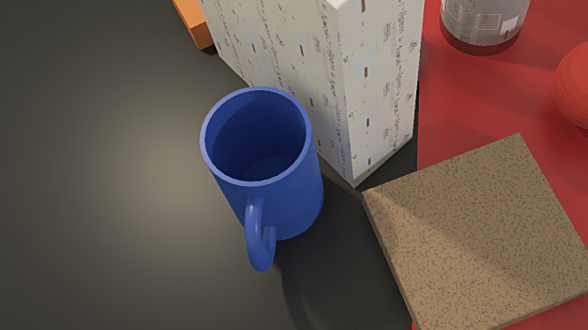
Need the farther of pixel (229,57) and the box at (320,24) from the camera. pixel (229,57)
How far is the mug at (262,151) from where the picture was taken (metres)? 0.502
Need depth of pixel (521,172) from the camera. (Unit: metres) 0.461
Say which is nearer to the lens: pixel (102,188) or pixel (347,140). pixel (347,140)
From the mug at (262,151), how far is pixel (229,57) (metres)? 0.086
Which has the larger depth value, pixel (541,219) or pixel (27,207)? pixel (27,207)
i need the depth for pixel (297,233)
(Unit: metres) 0.486
